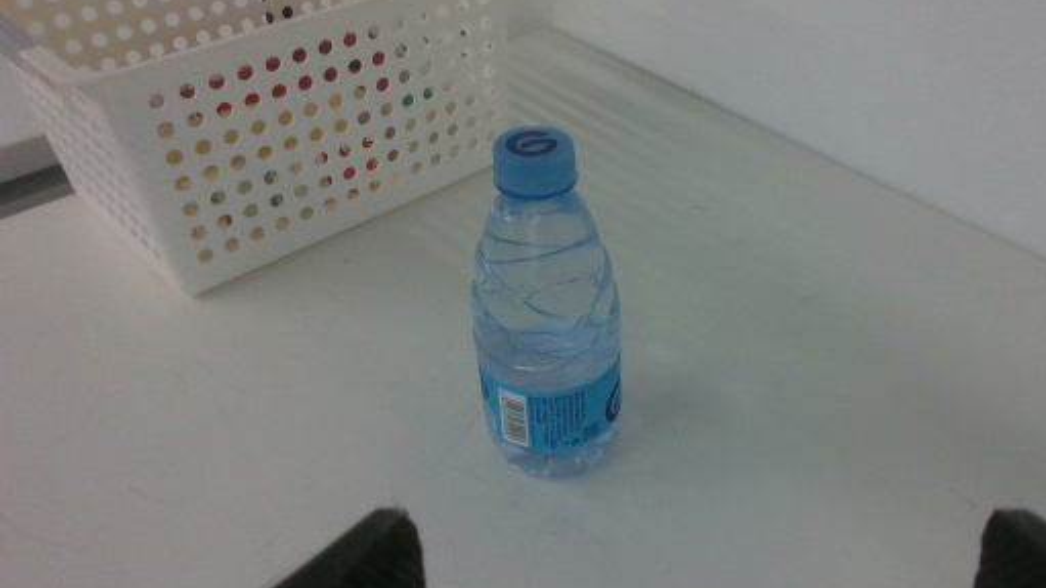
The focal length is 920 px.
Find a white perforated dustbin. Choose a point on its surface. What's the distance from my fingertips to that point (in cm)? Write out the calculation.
Where the fingertips would meet: pixel (698, 578), depth ~ 11.9 cm
White perforated dustbin: pixel (269, 107), depth ~ 49.0 cm
Ahead = object depth - fingertip depth = 49.0 - 11.9 = 37.1 cm
Right of the fingertips ~ -20.4 cm
Down from the fingertips ~ -14.8 cm
Straight-line distance = sqrt(ahead**2 + right**2 + down**2) = sqrt(37.1**2 + (-20.4)**2 + (-14.8)**2) = 44.9 cm
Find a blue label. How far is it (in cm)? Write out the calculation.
Position in the image: (547, 406)
Opposite edges: (487, 414), (621, 404)
Apparent size = sqrt((621 - 487)**2 + (414 - 404)**2) = 134 px
Physical size ~ 6.1 cm
Distance = focal length * physical size / apparent size = 920 * 6.1 / 134 = 41.9 cm
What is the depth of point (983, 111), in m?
0.575
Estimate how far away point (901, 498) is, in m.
0.435
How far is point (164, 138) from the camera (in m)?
0.453
